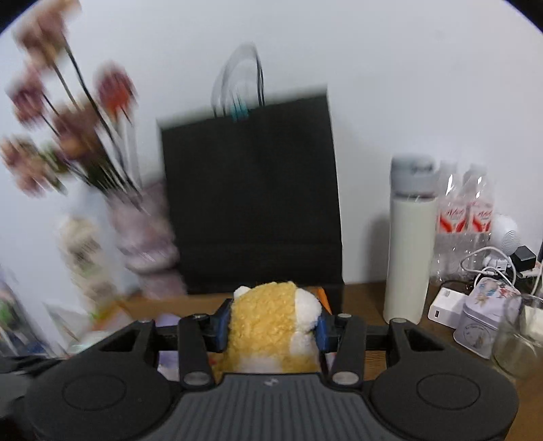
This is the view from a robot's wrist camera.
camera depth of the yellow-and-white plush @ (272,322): 10.5 centimetres.
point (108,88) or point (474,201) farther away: Point (474,201).
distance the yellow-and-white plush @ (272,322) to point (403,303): 27.0 centimetres.
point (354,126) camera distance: 36.1 centimetres.
